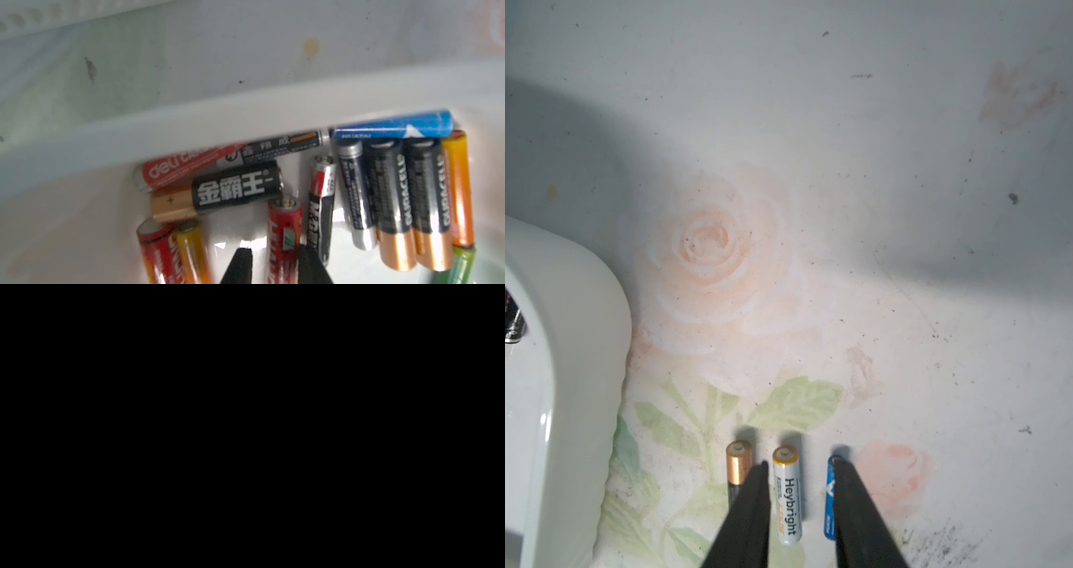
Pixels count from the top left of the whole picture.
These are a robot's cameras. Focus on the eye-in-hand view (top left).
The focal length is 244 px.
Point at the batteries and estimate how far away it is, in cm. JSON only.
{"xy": [390, 199], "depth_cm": 8.7}
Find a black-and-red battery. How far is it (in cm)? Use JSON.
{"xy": [322, 210], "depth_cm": 9.2}
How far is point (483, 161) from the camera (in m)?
0.098
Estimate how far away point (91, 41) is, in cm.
8.9
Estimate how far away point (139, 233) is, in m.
0.092
